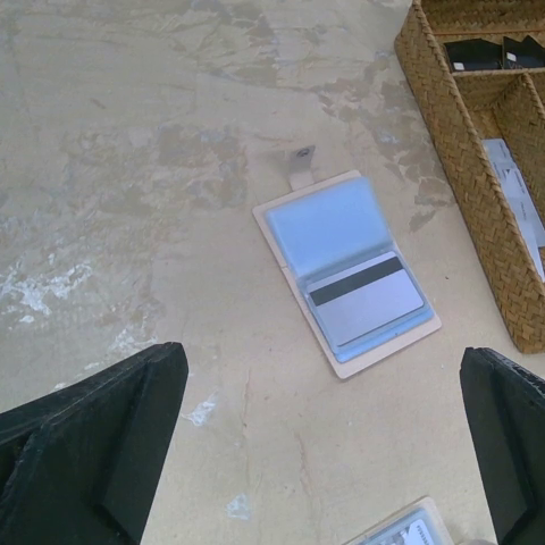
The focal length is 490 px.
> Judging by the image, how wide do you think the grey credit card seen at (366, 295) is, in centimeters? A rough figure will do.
5
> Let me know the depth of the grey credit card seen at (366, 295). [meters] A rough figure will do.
0.40
